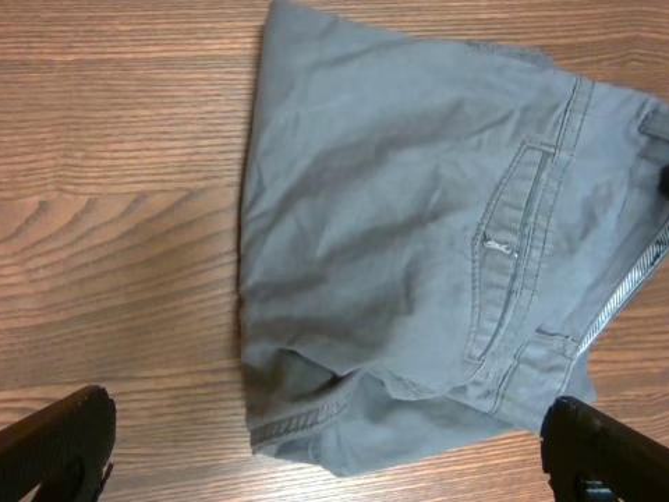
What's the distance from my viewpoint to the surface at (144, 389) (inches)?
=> The depth is 12.1 inches.
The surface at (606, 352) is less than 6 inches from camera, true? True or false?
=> False.
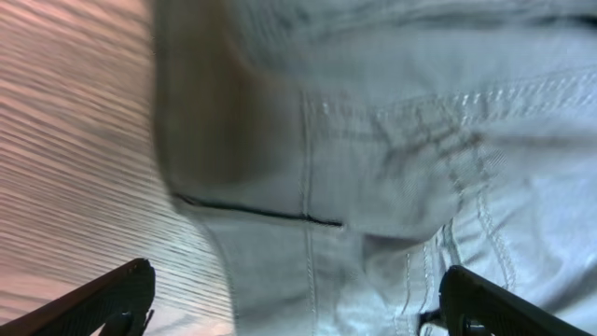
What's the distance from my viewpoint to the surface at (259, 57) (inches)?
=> The depth is 5.4 inches.
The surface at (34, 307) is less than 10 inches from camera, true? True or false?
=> True.
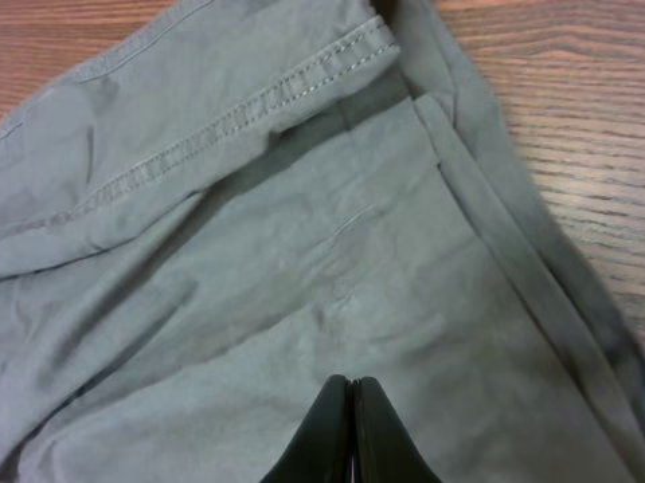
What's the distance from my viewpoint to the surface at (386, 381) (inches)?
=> The depth is 6.5 inches.
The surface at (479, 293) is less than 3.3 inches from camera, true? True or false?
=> False.
